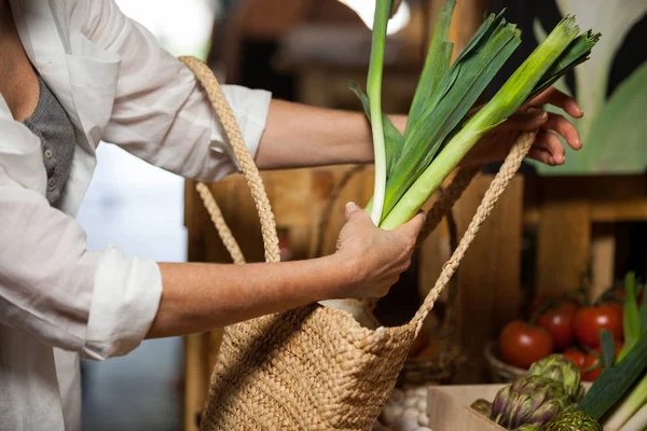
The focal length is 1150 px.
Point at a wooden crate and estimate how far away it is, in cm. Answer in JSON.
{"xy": [301, 227], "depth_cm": 180.2}
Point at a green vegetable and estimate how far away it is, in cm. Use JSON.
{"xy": [485, 121], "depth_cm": 131.0}
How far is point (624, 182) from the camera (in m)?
1.901
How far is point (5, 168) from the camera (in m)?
1.143
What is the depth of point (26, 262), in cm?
112.4
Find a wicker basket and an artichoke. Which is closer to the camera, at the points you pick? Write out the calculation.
Wicker basket: at (442, 336), depth ~ 159.4 cm
Artichoke: at (561, 374), depth ~ 144.3 cm
Depths: 144.3 < 159.4
Closer to the camera: artichoke
